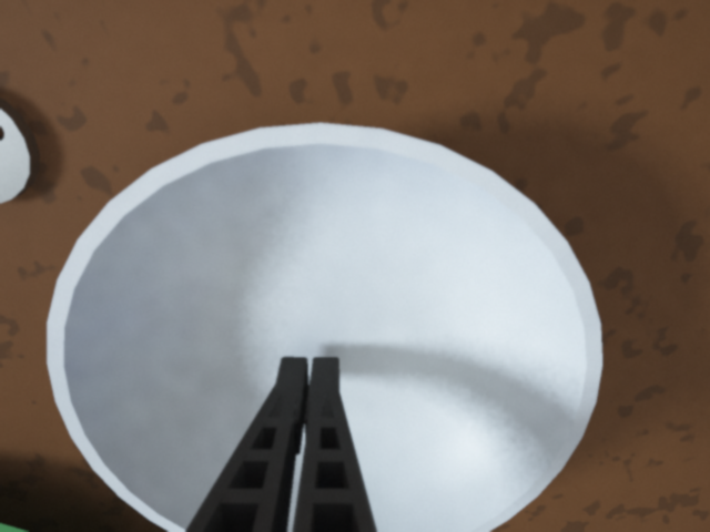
(1) how far away is the bowl at pixel (327, 274) from the camera in this shot
In metres, please.
Solution: 0.108
(2) Camera-to-surface at (20, 198) range in metres?
Solution: 0.104
(3) i need the depth for the surface at (51, 10)
In metres, please.
Solution: 0.089
(4) Estimate how far from the lens the surface at (70, 33) is. In metres, please.
Solution: 0.090
(5) Give an estimate of the distance between the surface at (51, 10) and the bowl at pixel (327, 274). In metres, please.
Solution: 0.073
(6) What's the depth to the surface at (690, 355) in metres?
Solution: 0.123
(7) Where along the depth axis is the surface at (142, 154), counting from the camera in metres?
Solution: 0.100
